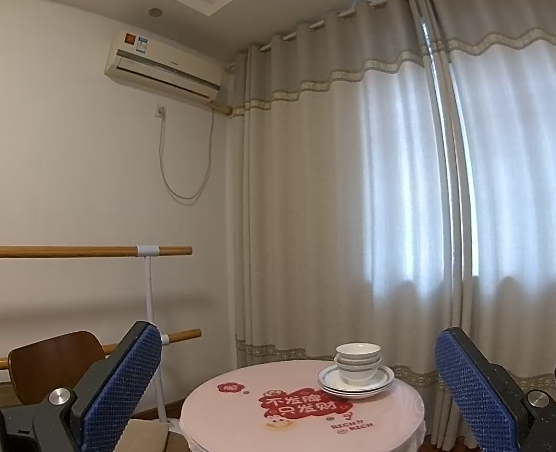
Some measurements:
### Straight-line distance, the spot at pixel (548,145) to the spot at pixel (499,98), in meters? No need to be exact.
My estimate is 0.3 m.

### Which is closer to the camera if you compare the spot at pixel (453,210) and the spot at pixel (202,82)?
It's the spot at pixel (453,210).

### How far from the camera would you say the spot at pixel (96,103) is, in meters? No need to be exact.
The depth is 1.9 m.

